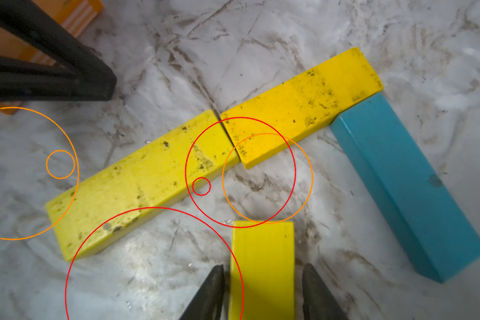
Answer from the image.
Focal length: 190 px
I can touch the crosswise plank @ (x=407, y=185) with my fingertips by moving 71mm to the right, 36mm up and 21mm forward.
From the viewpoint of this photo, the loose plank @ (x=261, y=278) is 87mm away.
